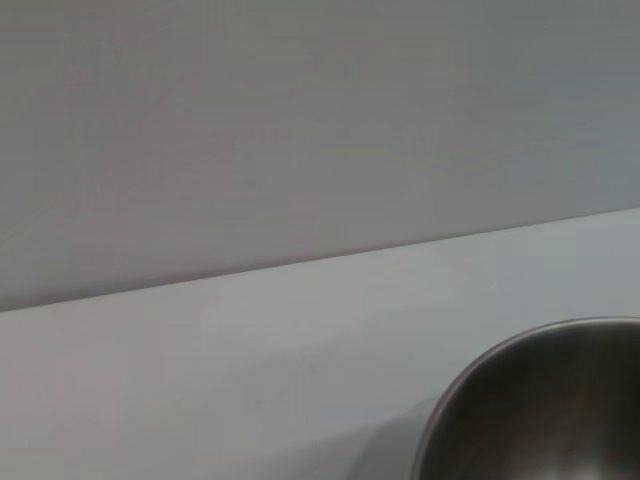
In this picture, how far from the camera is the spot at (423,149) (mm)?
Approximately 380 millimeters
In this picture, how far from the camera is the spot at (583,227) (mm)?
Approximately 460 millimeters
In this picture, how far from the camera is the spot at (263,112) (mm)?
Approximately 330 millimeters
In this picture, how far from the camera is the grey wall at (299,121) (mm)?
Approximately 341 millimeters
In this picture, how far from the camera is the spot at (224,290) (mm)?
Approximately 394 millimeters
